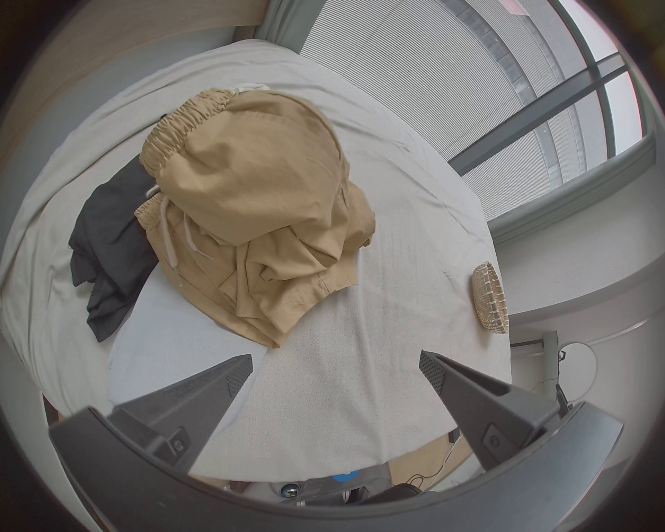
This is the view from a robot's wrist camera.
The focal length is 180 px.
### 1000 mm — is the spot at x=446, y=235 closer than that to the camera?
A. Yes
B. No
A

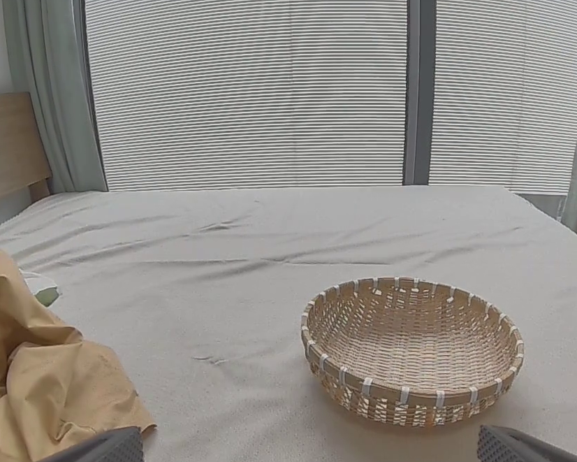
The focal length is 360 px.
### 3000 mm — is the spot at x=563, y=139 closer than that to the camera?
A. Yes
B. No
A

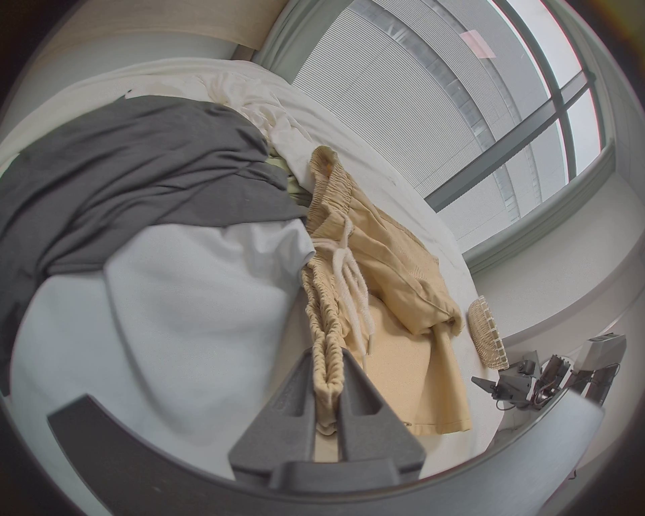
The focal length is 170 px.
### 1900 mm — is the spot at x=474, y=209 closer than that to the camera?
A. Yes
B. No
A

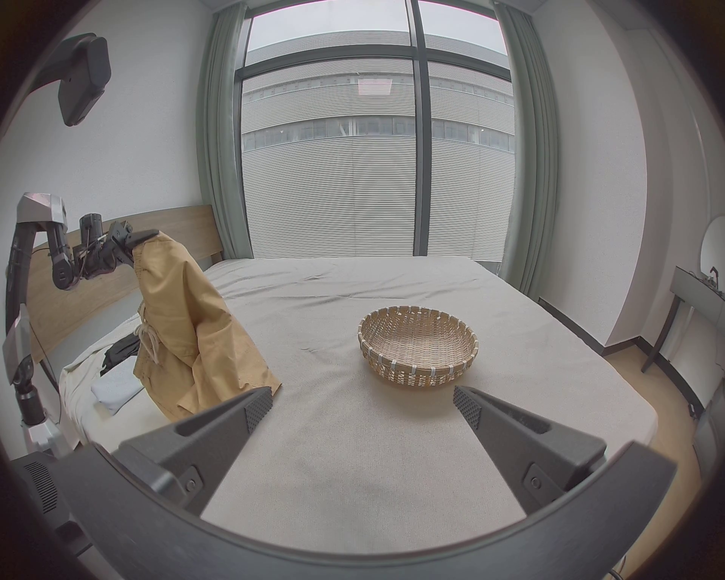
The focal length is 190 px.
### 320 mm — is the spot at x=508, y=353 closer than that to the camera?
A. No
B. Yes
A

